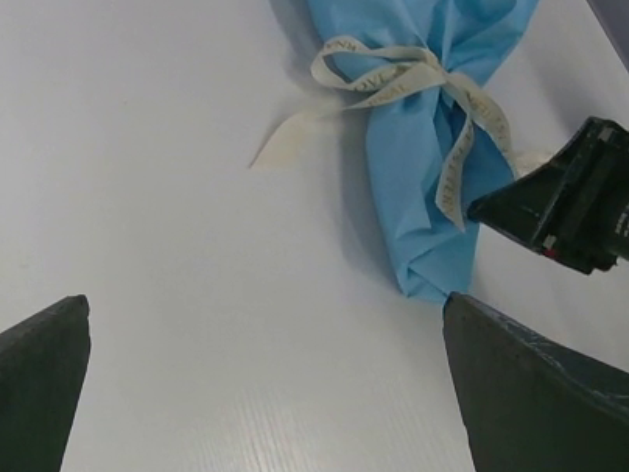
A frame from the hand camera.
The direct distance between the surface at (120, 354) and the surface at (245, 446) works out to 0.099 meters.
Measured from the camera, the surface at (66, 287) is 0.380 meters away.
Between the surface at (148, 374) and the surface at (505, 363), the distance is 0.309 meters.
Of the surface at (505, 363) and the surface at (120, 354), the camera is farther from the surface at (120, 354).
